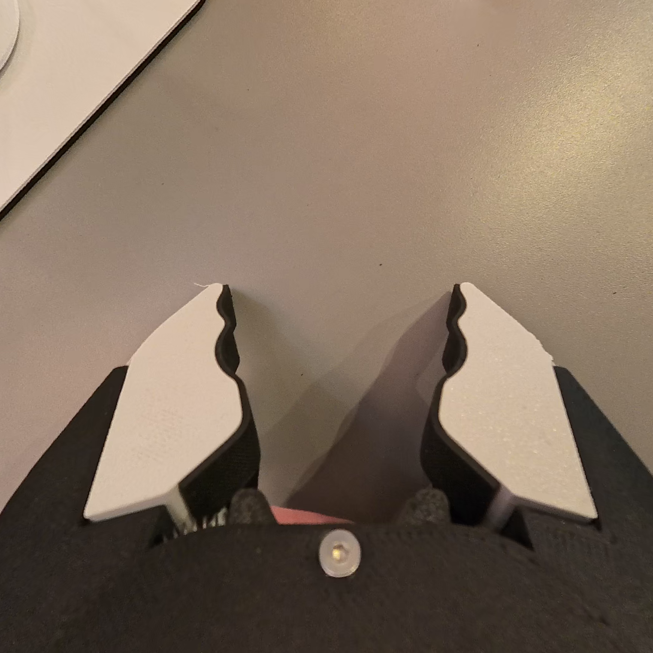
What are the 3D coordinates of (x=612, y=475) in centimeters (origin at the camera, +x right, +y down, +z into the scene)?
(5.2, 2.7, 6.1)

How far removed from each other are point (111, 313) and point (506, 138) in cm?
18.4

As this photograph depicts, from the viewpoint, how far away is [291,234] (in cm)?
14.5

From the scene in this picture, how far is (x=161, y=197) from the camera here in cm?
14.9

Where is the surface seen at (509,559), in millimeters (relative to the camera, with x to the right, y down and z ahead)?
(26, 32, 48)

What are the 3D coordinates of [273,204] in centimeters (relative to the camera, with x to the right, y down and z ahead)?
(-2.2, -5.3, 14.7)

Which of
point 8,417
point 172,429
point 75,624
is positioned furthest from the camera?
point 8,417

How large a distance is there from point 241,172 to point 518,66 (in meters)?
0.14

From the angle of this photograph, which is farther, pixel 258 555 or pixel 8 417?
pixel 8 417

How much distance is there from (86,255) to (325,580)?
6.10 inches

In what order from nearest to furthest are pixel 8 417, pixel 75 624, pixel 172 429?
1. pixel 75 624
2. pixel 172 429
3. pixel 8 417

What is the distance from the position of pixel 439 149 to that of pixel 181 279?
124 millimetres

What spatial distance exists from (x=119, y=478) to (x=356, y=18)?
0.20 m

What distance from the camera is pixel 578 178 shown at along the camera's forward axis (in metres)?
0.14

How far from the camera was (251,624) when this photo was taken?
45 millimetres

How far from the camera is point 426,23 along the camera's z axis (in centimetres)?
15.3

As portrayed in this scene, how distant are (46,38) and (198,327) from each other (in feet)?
0.55

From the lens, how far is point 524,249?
140mm

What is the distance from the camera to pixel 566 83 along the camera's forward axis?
0.15m

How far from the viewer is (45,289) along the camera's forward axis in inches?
5.79

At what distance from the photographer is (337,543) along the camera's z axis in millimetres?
52

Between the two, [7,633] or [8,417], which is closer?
[7,633]
